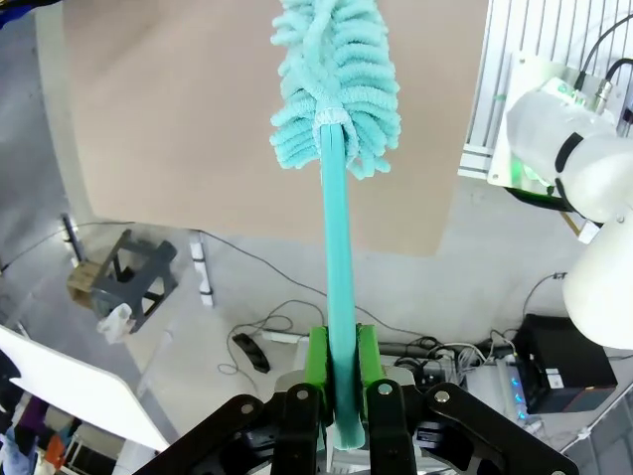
Distance of pixel (x=168, y=419) from the lens?
Pixel (x=168, y=419) has a depth from the camera of 310 cm.
Estimate how far from the lens pixel (x=210, y=212) is.
The z-distance from the camera to pixel (x=210, y=212) is 54 cm.
Where along the depth axis is the teal fluffy duster at (x=337, y=69), counting from the camera?
The depth of the teal fluffy duster at (x=337, y=69) is 16 cm.
I'd like the distance from the camera to pixel (x=384, y=357).
From the lens, pixel (x=384, y=357) is about 185 cm away.
